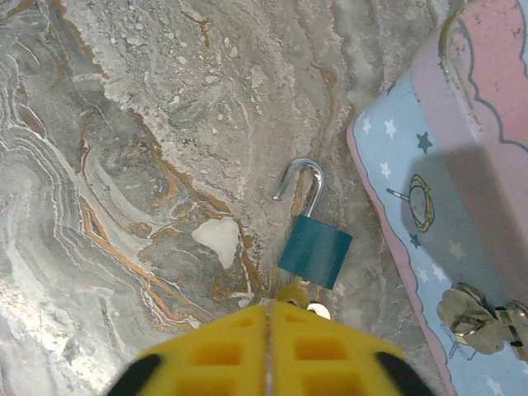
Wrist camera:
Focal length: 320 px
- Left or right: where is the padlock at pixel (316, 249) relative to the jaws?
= right
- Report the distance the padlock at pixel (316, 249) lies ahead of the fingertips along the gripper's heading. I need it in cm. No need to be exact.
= 4
